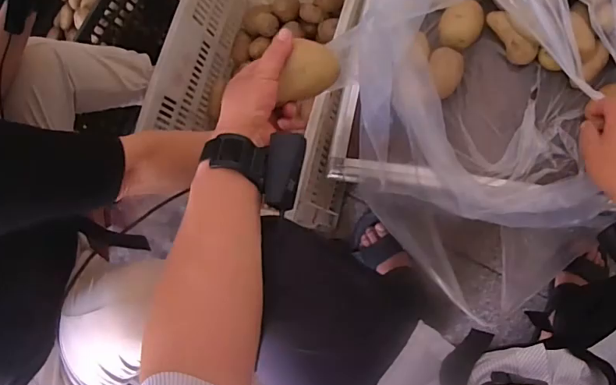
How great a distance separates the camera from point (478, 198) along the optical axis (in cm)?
55.7

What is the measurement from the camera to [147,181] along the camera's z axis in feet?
1.949

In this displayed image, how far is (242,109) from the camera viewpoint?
0.473 m

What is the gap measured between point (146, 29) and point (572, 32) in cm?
93.8

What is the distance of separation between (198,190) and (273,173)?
73 mm

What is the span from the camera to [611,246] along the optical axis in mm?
431

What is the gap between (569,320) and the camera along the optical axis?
2.102 ft

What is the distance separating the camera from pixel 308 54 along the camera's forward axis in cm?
50.6

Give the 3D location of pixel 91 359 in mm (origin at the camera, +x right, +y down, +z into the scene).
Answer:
(-297, 205, 558)

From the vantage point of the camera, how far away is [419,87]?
573mm

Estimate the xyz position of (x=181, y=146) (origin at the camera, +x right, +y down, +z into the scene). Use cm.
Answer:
(-16.4, -5.9, 59.9)

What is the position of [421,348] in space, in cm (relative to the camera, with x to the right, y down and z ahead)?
(11.9, 17.0, 49.3)

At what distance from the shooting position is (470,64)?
0.613 m

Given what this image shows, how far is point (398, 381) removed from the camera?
1.533ft
